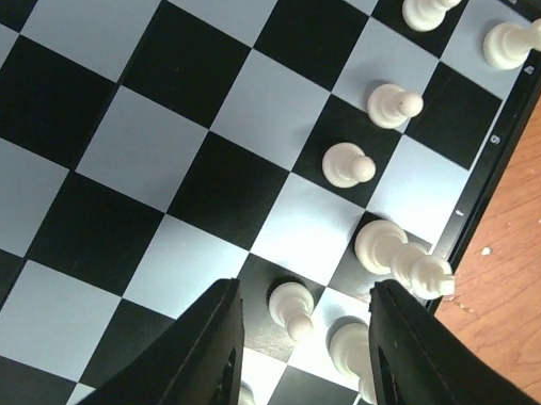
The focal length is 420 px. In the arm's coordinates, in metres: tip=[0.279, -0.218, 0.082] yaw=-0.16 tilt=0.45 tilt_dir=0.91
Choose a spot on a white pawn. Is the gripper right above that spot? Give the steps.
White pawn: pixel (427, 3)
Spot straight below the gripper: (273, 246)
Error right in the picture ≈ 0.053 m
Error up in the picture ≈ 0.086 m
Picture right, in the arm's axes = (cos(yaw), sin(yaw)) = (cos(-0.16), sin(-0.16)) = (0.987, -0.159)
Picture up, in the arm's axes = (-sin(yaw), cos(yaw)) = (0.159, 0.987)
Move = error right · picture right + error up · picture up = 0.053 · (0.987, -0.159) + 0.086 · (0.159, 0.987) = (0.066, 0.076) m
Goal = tip + move = (0.279, -0.218) + (0.066, 0.076) = (0.345, -0.142) m
Distance to move = √(0.066² + 0.076²) = 0.101 m
Lined up (within 0.02 m)? 0.101 ≥ 0.02, so no
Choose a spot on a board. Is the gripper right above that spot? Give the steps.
Board: pixel (171, 53)
Spot straight below the gripper: (273, 246)
Error right in the picture ≈ -0.034 m
Error up in the picture ≈ 0.066 m
Picture right, in the arm's axes = (cos(yaw), sin(yaw)) = (cos(-0.16), sin(-0.16)) = (0.987, -0.159)
Picture up, in the arm's axes = (-sin(yaw), cos(yaw)) = (0.159, 0.987)
Move = error right · picture right + error up · picture up = -0.034 · (0.987, -0.159) + 0.066 · (0.159, 0.987) = (-0.023, 0.071) m
Goal = tip + move = (0.279, -0.218) + (-0.023, 0.071) = (0.256, -0.147) m
Distance to move = √((-0.023)² + 0.071²) = 0.075 m
Lined up (within 0.02 m)? 0.075 ≥ 0.02, so no
